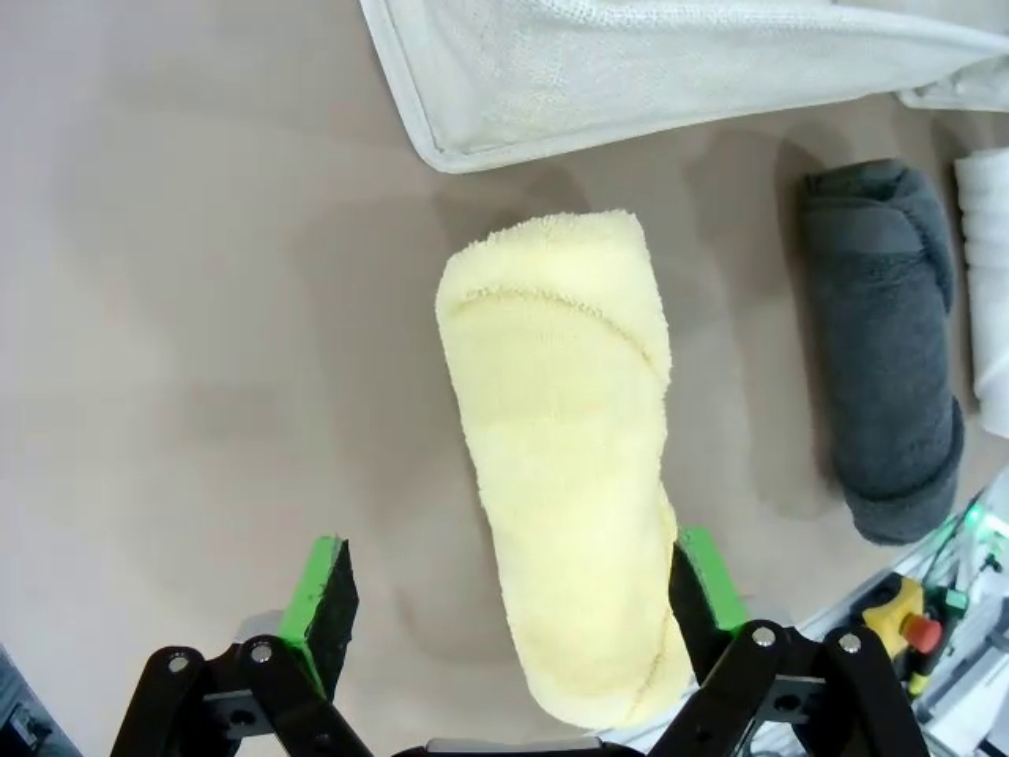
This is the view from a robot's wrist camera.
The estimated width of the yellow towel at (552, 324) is sixty-seven millimetres.
